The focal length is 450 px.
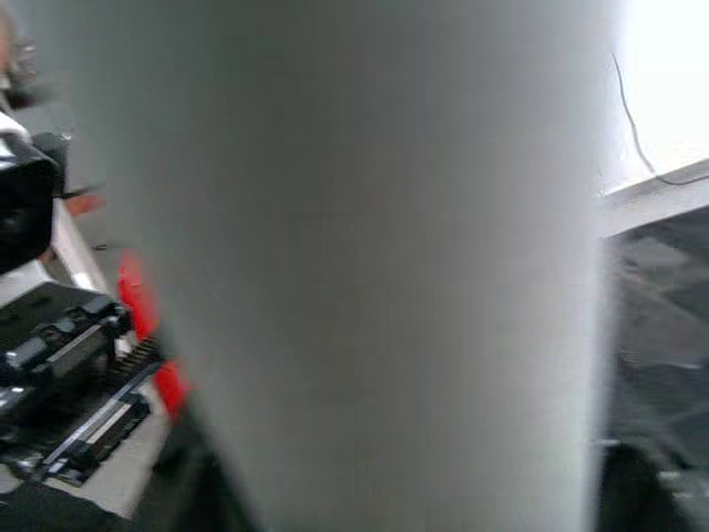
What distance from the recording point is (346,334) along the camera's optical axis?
1.77 inches

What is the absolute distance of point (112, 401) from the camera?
0.519 ft

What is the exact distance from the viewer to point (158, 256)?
0.043m

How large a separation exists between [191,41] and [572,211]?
0.111 ft

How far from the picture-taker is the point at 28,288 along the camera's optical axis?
0.524ft

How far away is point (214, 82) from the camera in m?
0.035

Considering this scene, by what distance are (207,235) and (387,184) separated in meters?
0.017

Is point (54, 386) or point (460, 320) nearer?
point (460, 320)

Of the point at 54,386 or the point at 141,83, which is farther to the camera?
the point at 54,386

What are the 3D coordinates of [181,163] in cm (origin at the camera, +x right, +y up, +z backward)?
(-1.5, 0.8, -3.8)

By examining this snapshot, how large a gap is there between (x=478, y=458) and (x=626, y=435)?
2.2 cm

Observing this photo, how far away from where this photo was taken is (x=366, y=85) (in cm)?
3.5

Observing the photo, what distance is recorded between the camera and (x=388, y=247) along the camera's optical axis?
41mm

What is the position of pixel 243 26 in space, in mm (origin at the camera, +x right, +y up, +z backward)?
(-8, 17, -34)

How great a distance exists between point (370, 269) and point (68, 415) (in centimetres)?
15.9

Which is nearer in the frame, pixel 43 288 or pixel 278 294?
pixel 278 294

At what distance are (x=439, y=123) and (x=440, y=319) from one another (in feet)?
0.060

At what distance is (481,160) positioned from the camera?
3.8 cm

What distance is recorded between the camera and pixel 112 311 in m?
0.168

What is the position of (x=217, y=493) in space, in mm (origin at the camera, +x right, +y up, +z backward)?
(-19, -32, -60)
